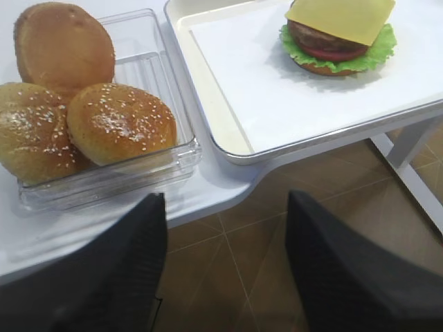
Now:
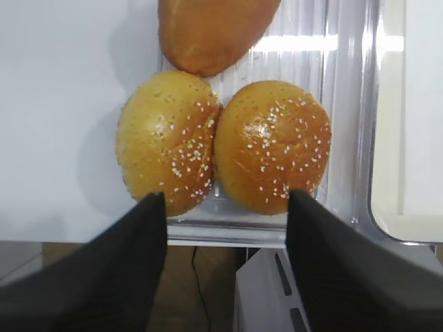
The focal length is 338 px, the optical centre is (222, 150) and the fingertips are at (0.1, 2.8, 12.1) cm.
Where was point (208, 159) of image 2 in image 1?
[61, 128]
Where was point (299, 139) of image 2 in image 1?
[133, 101]
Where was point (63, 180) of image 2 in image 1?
out of view
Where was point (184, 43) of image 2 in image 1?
[35, 67]
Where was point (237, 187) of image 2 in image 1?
[88, 136]
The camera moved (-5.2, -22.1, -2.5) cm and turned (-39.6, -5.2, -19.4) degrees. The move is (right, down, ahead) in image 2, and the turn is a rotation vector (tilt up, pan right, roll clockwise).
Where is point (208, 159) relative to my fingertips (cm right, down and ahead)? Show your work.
Same point in image 1: (61, 128)
Lens distortion: small
With the camera's turn undone = (61, 128) rotated by (39.6, 5.2, 19.4) degrees = (110, -237)
Shift in y = -237 - 159 = -396 px
Pixels from centre = -237 - 150 = -387 px
Depth = (focal length * move down - pixels from centre * move ahead) / shift = (338 * (-22.1) - (-387) * (-2.5)) / (-396) = (-7469.8 - 967.5) / (-396) = -8437.3 / (-396) = 21.3 cm
Right of the camera = (x - centre x) * depth / focal length = (208 - 222) * 21.3 / 338 = -0.9 cm
Down from the camera = (y - centre y) * depth / focal length = (159 - 150) * 21.3 / 338 = 0.6 cm
From the fingertips = (right, down, depth) - fingertips = (-0.9, 0.6, 21.3) - (0.1, 2.8, 12.1) = (-1.0, -2.2, 9.2) cm
Is that point where the fingertips would close? no
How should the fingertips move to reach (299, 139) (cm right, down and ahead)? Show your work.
Same point in image 1: (133, 101)
Lens distortion: small
With the camera's turn undone = (133, 101) rotated by (39.6, 5.2, 19.4) degrees = (215, -255)
Shift in y = -255 - 139 = -394 px
Pixels from centre = -255 - 150 = -405 px
Depth = (focal length * move down - pixels from centre * move ahead) / shift = (338 * (-22.1) - (-405) * (-2.5)) / (-394) = (-7469.8 - 1012.5) / (-394) = -8482.3 / (-394) = 21.5 cm
Right of the camera = (x - centre x) * depth / focal length = (299 - 222) * 21.5 / 338 = 4.9 cm
Down from the camera = (y - centre y) * depth / focal length = (139 - 150) * 21.5 / 338 = -0.7 cm
From the fingertips = (right, down, depth) - fingertips = (4.9, -0.7, 21.5) - (0.1, 2.8, 12.1) = (4.8, -3.5, 9.4) cm
Is that point where the fingertips would close? no
